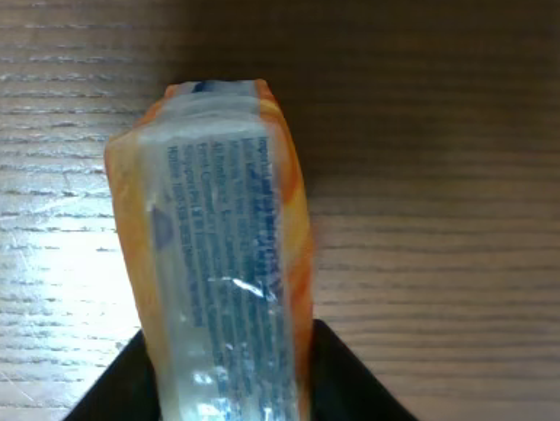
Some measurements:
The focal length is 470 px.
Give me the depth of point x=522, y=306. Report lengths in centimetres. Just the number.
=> 14.9
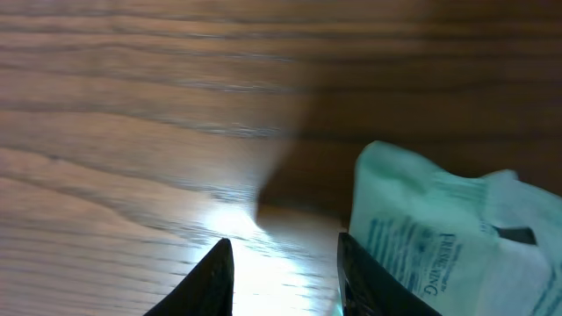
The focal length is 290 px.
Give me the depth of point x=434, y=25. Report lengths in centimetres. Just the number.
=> 9.4
